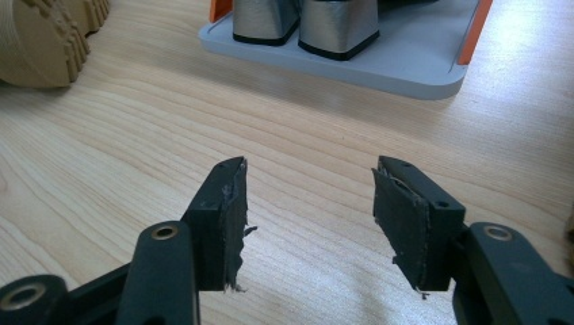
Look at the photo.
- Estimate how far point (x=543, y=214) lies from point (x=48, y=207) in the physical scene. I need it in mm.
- 277 mm
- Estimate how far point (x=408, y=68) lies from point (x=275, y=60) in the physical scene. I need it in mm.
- 106 mm
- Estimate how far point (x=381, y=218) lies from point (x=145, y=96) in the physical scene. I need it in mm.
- 228 mm
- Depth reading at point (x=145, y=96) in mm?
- 250 mm
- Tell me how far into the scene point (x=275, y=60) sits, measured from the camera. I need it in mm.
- 249 mm
